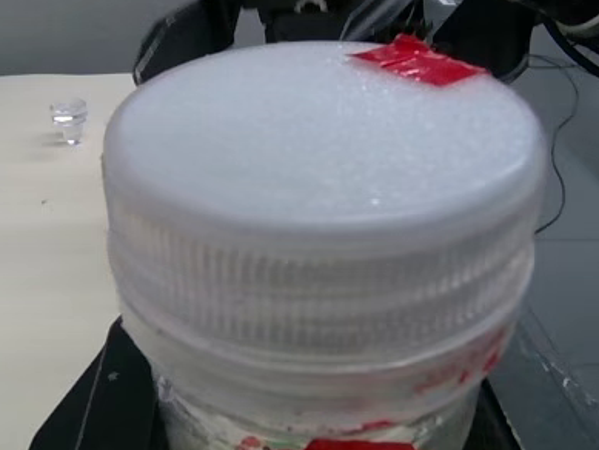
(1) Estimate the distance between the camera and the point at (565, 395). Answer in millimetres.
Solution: 65
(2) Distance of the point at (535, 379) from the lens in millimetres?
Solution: 66
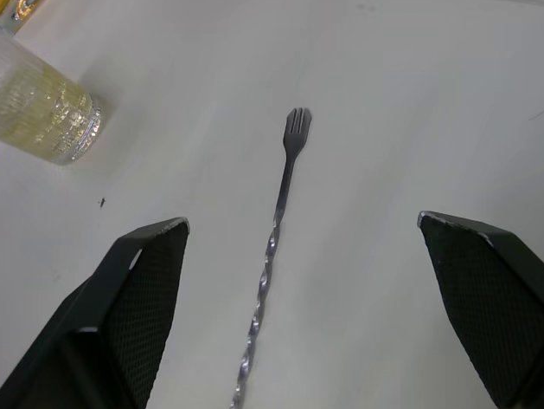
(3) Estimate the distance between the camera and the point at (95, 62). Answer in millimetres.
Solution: 315
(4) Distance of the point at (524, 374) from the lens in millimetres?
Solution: 62
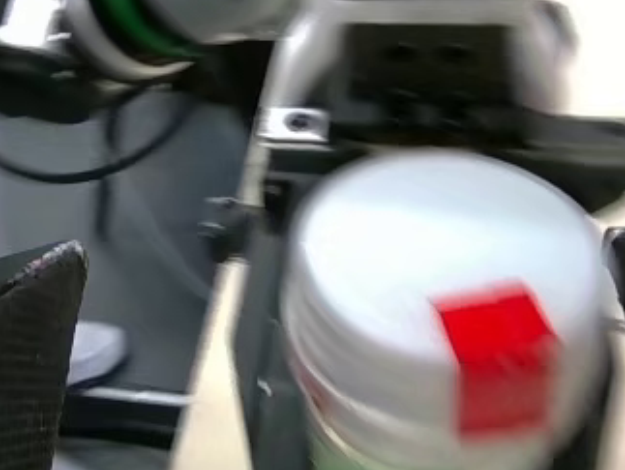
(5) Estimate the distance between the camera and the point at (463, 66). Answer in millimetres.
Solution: 143
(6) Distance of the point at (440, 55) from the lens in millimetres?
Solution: 141
